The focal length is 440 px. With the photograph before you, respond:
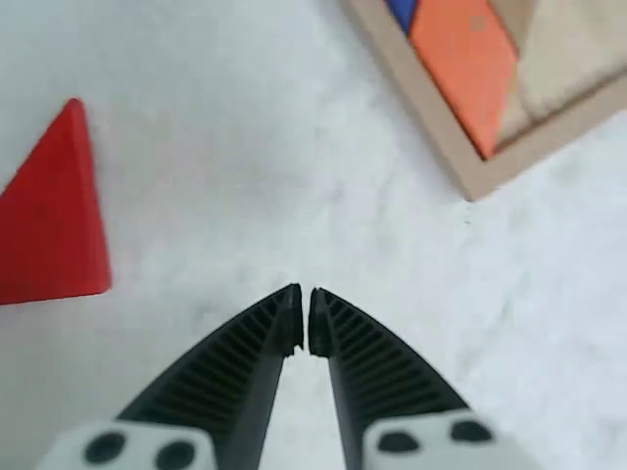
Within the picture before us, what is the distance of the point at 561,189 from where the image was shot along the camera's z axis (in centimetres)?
15.9

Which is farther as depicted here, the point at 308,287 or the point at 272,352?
the point at 308,287

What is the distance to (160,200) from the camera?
16.4 centimetres

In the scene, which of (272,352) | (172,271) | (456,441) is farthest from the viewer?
(172,271)

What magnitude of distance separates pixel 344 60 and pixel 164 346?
12.6cm

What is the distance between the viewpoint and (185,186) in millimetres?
163

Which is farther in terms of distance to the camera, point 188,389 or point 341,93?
point 341,93

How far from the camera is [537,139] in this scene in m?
0.147

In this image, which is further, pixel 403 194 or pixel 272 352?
pixel 403 194

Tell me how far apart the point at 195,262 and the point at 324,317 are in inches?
2.78

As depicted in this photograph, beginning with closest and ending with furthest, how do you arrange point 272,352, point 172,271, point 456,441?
point 456,441, point 272,352, point 172,271

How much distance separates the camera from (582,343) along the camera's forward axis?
16.8 cm

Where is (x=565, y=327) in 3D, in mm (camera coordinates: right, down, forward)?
(96, 37, 167)

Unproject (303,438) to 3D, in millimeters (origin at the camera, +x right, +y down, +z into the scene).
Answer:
(-2, 83, 177)

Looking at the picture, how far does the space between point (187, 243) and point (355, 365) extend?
9.2cm

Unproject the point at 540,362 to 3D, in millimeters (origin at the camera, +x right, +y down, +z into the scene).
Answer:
(88, 51, 169)

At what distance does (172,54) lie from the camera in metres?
0.157

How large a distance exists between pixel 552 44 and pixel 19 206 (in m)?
0.198

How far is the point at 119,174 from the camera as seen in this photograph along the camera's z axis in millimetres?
163

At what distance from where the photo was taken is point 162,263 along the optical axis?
168 mm

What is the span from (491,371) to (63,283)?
0.541 ft

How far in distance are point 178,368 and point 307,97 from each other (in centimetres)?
10.4

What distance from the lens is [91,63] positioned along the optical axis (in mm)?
158
